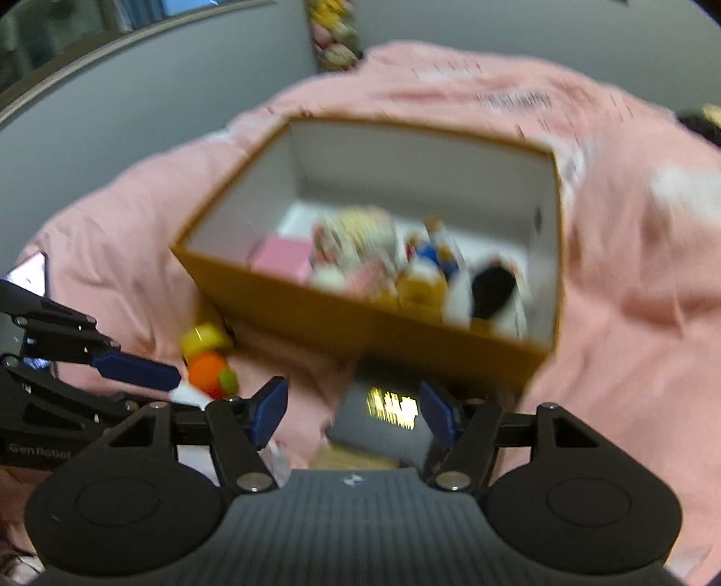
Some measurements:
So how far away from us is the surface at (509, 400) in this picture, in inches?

8.6 inches

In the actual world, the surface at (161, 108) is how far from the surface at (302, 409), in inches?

53.8 inches

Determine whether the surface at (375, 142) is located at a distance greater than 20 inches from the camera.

No

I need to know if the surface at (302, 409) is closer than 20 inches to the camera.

Yes

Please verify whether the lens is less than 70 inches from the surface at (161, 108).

Yes

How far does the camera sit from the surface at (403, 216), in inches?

15.0 inches

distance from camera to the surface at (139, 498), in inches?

1.7 inches

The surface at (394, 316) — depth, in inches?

7.8 inches

